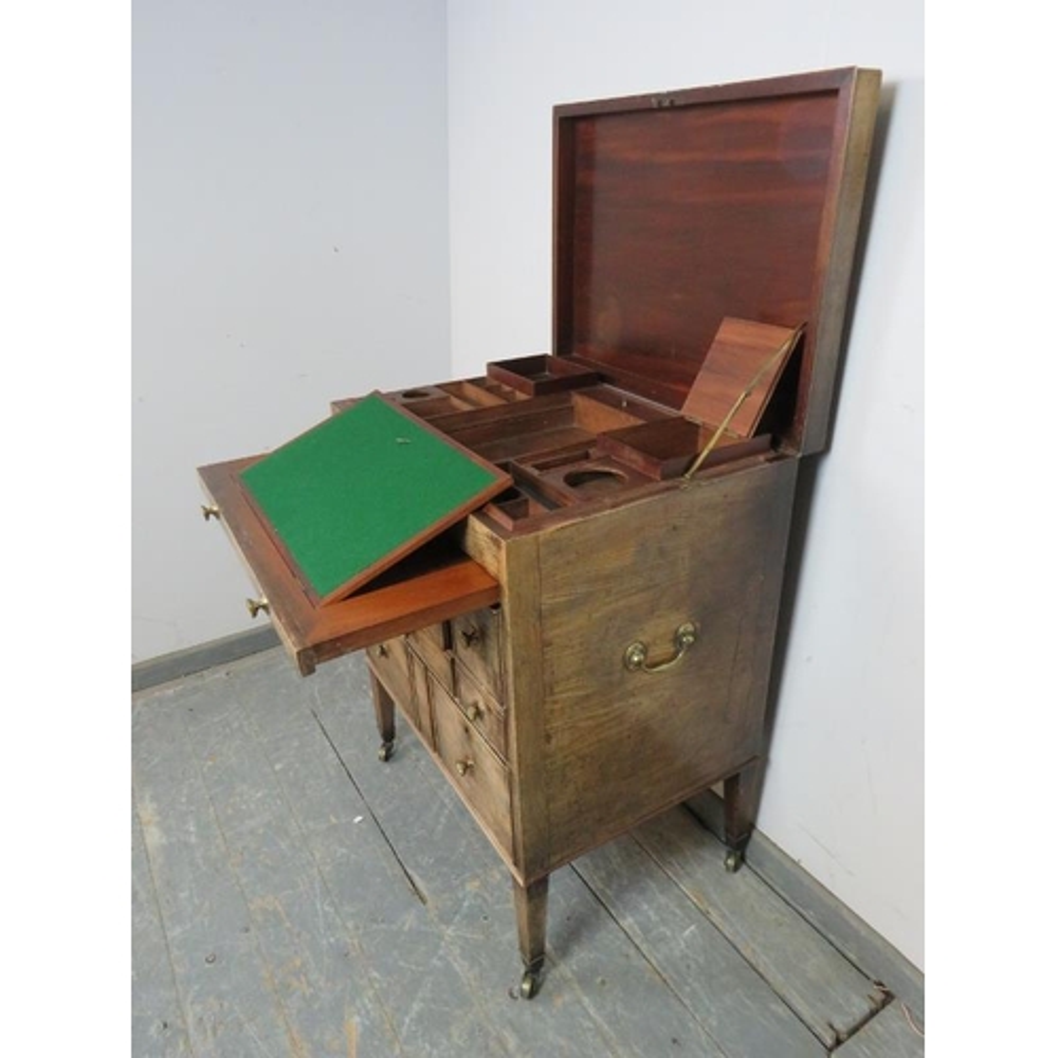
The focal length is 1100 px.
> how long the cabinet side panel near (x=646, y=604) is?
It measures roughly 0.6 metres.
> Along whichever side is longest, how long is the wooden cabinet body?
Estimated 1.4 metres.
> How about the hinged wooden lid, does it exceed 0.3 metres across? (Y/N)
Y
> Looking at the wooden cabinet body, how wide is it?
About 0.7 metres across.
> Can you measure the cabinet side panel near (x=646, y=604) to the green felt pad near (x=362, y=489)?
Approximately 0.4 metres.
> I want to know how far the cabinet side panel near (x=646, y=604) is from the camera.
About 1.6 metres.
